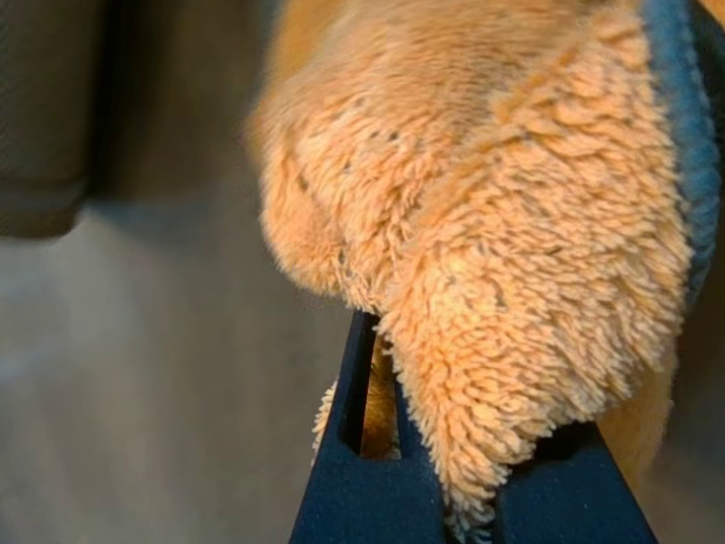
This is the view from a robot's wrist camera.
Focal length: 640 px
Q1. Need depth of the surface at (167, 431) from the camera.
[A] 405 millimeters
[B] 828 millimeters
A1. A

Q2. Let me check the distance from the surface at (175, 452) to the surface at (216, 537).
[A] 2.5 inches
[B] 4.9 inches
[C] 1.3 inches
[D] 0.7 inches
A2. A

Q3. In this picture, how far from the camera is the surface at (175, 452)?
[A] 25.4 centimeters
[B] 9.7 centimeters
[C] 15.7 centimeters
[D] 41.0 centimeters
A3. D

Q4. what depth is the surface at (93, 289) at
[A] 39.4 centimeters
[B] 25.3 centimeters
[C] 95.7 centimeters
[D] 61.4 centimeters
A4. A

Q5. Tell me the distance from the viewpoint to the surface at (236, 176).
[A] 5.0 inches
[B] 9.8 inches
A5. B

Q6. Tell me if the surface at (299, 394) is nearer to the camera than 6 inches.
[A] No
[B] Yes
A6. A

